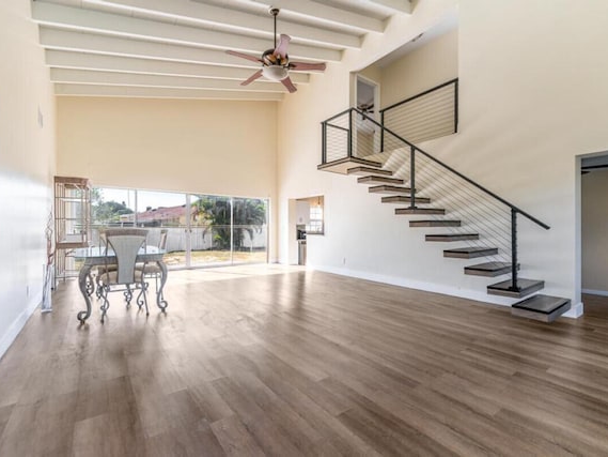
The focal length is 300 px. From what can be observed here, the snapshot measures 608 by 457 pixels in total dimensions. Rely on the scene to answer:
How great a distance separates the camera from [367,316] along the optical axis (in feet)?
12.2

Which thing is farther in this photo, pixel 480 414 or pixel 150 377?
pixel 150 377

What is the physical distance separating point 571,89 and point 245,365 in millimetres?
4801

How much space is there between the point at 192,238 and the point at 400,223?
16.6ft

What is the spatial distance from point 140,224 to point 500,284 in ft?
22.9

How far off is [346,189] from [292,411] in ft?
17.9

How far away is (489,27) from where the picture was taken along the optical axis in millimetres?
4380

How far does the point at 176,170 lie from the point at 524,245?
23.2 feet

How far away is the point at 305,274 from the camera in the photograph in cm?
691

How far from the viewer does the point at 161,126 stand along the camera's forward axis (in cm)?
708

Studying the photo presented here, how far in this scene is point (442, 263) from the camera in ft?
16.4

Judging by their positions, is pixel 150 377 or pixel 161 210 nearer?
pixel 150 377

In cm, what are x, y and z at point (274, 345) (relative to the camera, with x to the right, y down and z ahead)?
(-28, 108, 277)

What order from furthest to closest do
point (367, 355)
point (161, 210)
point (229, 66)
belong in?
point (161, 210) > point (229, 66) > point (367, 355)

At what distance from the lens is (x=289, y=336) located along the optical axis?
117 inches

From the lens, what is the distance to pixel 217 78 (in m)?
6.14

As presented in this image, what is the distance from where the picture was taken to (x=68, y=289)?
16.7 feet

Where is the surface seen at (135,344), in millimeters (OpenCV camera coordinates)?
(-1576, 1075, 2769)

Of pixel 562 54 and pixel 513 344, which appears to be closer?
pixel 513 344

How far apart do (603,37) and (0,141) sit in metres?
6.17

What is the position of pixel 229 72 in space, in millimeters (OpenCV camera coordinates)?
(-1525, -3166, 6071)

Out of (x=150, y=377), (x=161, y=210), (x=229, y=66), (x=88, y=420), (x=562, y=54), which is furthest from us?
(x=161, y=210)

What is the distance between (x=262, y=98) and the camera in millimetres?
8056
